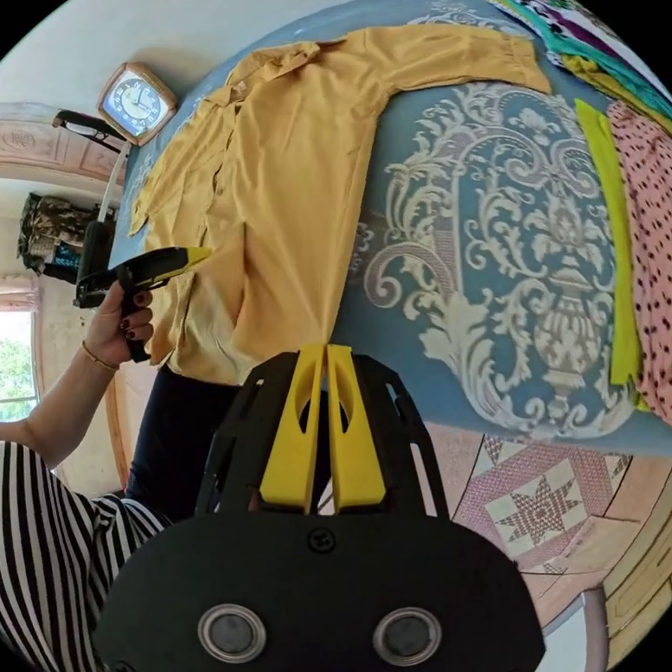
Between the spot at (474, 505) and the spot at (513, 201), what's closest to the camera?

spot at (513, 201)

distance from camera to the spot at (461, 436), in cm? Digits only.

72.2

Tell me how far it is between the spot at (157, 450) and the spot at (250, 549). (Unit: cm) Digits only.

50.1

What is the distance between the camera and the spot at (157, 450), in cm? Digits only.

36.6

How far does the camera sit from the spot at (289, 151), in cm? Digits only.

30.5

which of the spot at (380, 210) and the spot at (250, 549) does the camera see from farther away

spot at (380, 210)

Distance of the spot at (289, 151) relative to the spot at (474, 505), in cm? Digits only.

112.1

